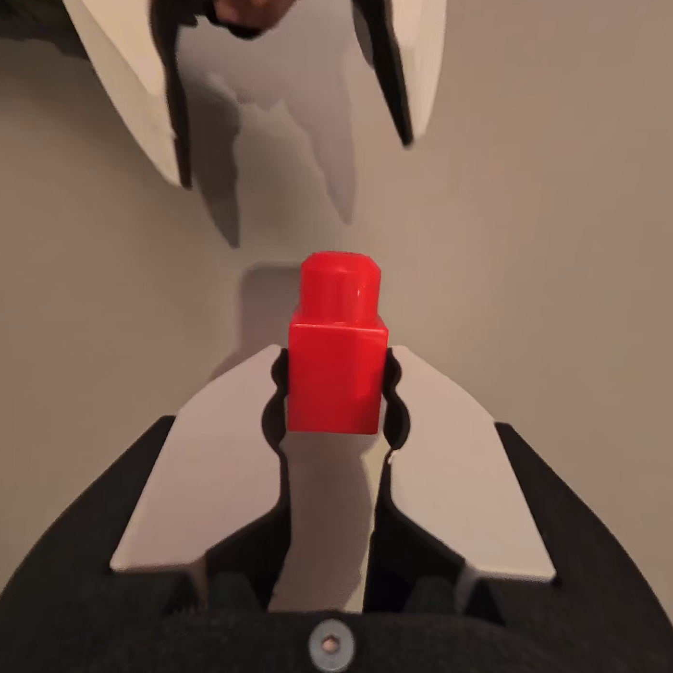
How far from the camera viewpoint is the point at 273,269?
244 millimetres

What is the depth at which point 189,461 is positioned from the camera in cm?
7.8

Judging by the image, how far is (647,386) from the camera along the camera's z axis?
0.774ft

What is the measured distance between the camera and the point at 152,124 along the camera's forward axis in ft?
0.34

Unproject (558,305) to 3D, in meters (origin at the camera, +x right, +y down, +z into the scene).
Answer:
(0.137, -0.016, 0.243)

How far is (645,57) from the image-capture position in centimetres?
27.0

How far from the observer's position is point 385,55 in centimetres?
11.0

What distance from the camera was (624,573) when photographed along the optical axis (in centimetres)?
5.8

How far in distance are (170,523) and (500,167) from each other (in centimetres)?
27.0

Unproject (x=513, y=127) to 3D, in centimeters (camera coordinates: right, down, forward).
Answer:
(11.1, -12.8, 26.1)

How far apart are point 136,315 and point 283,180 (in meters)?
0.12

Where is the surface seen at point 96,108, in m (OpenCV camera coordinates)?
(-0.149, -0.138, 0.257)

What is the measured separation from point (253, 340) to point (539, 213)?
194 millimetres

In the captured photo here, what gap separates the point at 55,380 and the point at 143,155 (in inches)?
5.79

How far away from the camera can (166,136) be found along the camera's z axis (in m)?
0.10

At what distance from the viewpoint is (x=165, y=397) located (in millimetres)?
229
